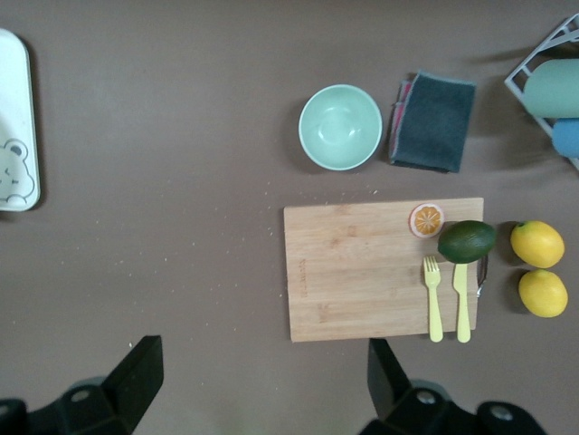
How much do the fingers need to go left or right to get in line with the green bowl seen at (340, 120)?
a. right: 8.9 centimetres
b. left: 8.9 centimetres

a

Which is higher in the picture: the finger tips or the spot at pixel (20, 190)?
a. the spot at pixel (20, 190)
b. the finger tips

a

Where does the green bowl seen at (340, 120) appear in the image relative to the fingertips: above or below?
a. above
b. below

a

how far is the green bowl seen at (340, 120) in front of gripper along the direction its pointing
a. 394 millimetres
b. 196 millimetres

a

